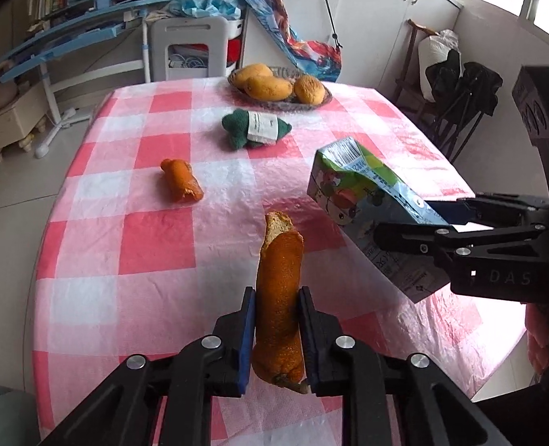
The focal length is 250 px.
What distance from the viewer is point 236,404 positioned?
0.106 meters

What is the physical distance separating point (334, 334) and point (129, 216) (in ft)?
0.546

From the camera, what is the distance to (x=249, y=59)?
96.2 centimetres

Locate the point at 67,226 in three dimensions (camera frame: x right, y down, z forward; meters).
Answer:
(-0.167, 0.001, 0.150)

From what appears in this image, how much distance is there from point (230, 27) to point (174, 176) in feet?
3.165

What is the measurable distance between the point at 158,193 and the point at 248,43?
41.34 inches

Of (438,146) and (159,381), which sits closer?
(159,381)

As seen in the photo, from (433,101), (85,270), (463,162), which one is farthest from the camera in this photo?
(463,162)

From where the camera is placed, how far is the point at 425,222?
139mm

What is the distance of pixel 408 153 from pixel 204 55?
969 millimetres

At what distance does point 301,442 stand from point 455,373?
126 mm

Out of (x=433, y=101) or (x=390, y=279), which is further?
(x=433, y=101)

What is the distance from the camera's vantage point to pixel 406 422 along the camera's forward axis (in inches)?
1.84

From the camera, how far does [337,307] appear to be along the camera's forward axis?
6.03 inches

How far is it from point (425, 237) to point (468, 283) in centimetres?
4.8

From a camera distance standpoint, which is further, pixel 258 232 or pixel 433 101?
pixel 433 101

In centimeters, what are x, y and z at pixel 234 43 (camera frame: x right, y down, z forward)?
(-17.0, -78.2, 87.2)

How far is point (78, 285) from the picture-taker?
127mm

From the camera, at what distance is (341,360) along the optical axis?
0.068 meters

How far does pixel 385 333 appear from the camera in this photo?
5.69 inches

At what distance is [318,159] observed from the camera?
16.3 centimetres

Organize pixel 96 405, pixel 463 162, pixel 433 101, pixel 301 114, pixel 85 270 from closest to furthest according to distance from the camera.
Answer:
pixel 96 405, pixel 85 270, pixel 301 114, pixel 433 101, pixel 463 162

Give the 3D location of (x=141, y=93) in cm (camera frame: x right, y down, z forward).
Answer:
(-19.3, -19.3, 29.2)
